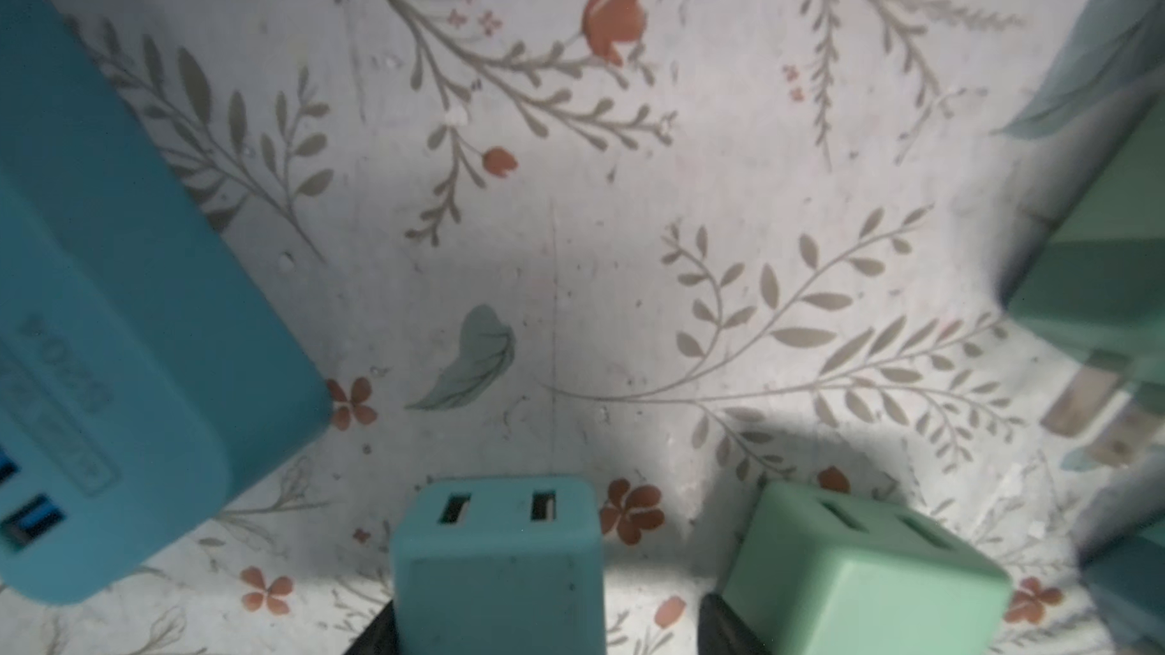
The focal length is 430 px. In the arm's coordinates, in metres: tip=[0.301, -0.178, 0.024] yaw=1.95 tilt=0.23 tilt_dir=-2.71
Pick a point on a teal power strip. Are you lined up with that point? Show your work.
Teal power strip: pixel (133, 390)
Spot straight below the gripper: (549, 624)
Gap right in the image: about -0.061 m
Gap up in the image: about 0.055 m
Image right, in the arm's axes = (cos(yaw), sin(yaw)) = (cos(1.95), sin(1.95)) = (-0.370, 0.929)
Image up, in the arm's axes = (-sin(yaw), cos(yaw)) = (-0.929, -0.370)
Move = gap right * image right + gap up * image up = -0.061 * (-0.370, 0.929) + 0.055 * (-0.929, -0.370) = (-0.029, -0.077) m
New position = tip + move = (0.301, -0.178) + (-0.029, -0.077) = (0.272, -0.255) m
Distance to move = sqrt((-0.029)^2 + (-0.077)^2) = 0.082 m
Lined up (within 0.02 m)? 0.082 >= 0.02, so no
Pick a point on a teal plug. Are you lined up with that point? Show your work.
Teal plug: pixel (495, 544)
Spot straight below the gripper: (549, 624)
Gap right in the image: about -0.009 m
Gap up in the image: about 0.027 m
Image right, in the arm's axes = (cos(yaw), sin(yaw)) = (cos(1.95), sin(1.95)) = (-0.370, 0.929)
Image up, in the arm's axes = (-sin(yaw), cos(yaw)) = (-0.929, -0.370)
Move = gap right * image right + gap up * image up = -0.009 * (-0.370, 0.929) + 0.027 * (-0.929, -0.370) = (-0.022, -0.018) m
New position = tip + move = (0.301, -0.178) + (-0.022, -0.018) = (0.279, -0.196) m
Distance to move = sqrt((-0.022)^2 + (-0.018)^2) = 0.028 m
Lined up (within 0.02 m)? 0.028 >= 0.02, so no
